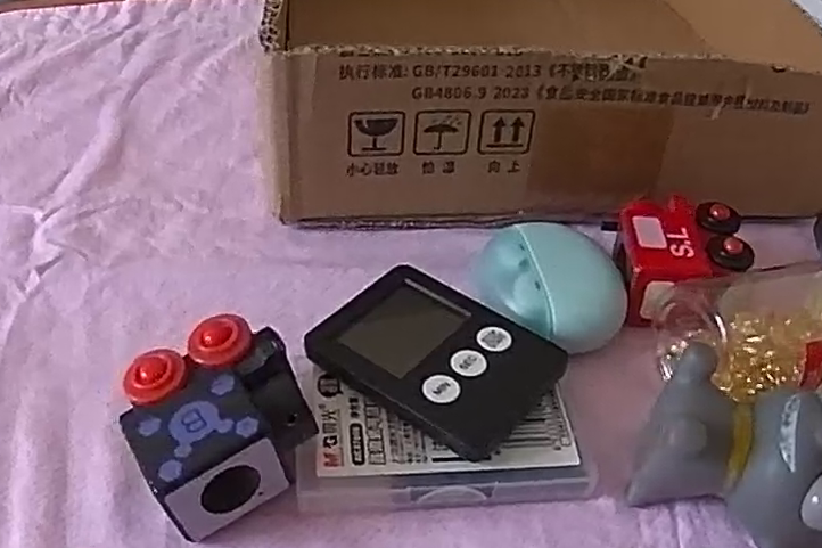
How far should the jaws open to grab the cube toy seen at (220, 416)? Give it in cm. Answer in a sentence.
From the image, the width of the cube toy seen at (220, 416) is estimated at 4.9 cm.

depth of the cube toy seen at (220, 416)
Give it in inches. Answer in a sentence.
In this image, the depth of the cube toy seen at (220, 416) is roughly 8.6 in.

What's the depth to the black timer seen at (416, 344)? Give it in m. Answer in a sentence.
The black timer seen at (416, 344) lies at roughly 0.259 m from the camera.

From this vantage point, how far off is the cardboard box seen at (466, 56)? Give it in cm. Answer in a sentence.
Relative to the camera, the cardboard box seen at (466, 56) sits at a depth of 27.7 cm.

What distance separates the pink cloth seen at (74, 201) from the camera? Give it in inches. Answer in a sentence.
From the lens, the pink cloth seen at (74, 201) is about 12.9 in away.

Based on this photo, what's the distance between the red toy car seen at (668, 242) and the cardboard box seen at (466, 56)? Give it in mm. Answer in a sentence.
Between the red toy car seen at (668, 242) and the cardboard box seen at (466, 56), the distance is 97 mm.

